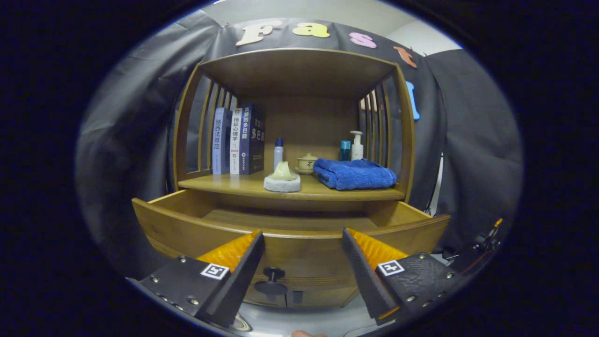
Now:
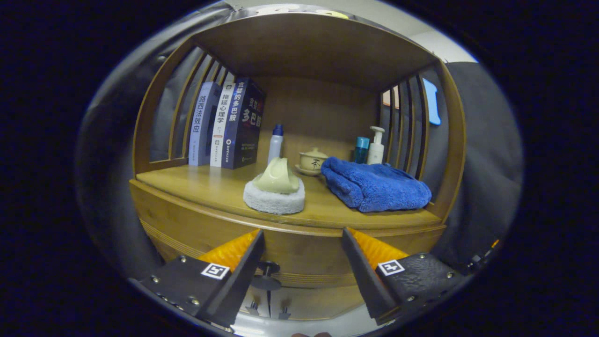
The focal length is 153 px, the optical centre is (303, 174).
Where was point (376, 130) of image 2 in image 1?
[355, 133]
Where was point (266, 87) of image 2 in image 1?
[264, 107]
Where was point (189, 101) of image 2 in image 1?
[207, 124]
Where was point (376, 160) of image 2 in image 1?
[357, 157]
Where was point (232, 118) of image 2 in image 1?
[244, 136]
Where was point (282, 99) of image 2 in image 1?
[279, 116]
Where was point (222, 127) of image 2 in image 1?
[237, 144]
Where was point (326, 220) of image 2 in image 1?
[314, 194]
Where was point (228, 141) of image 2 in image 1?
[243, 154]
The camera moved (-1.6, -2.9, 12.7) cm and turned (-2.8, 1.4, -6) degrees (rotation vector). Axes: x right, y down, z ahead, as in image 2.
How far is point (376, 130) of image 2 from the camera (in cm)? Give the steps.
Match in image 1: (355, 133)
Lens distortion: too large to triangulate
Depth ~ 38.9 cm
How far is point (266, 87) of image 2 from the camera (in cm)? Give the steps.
Match in image 1: (264, 107)
Lens distortion: too large to triangulate
Depth ~ 44.2 cm
